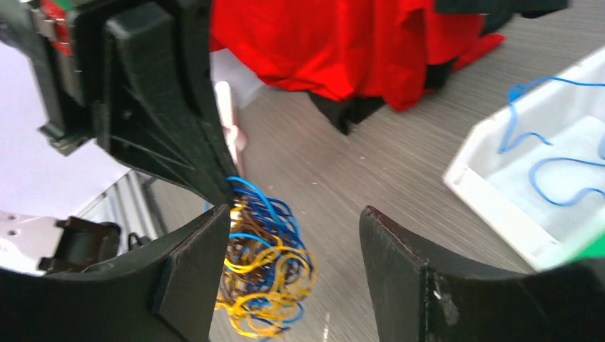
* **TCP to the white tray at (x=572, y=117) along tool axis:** 16 cm
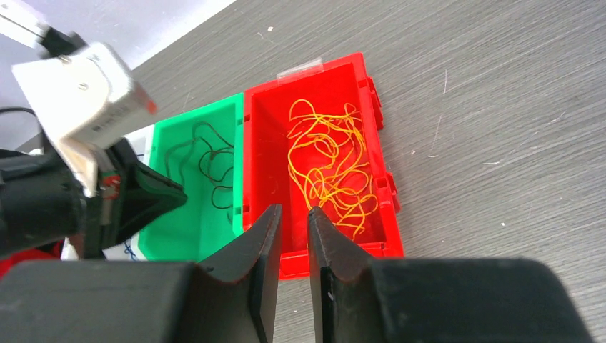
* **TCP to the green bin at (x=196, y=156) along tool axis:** 19 cm
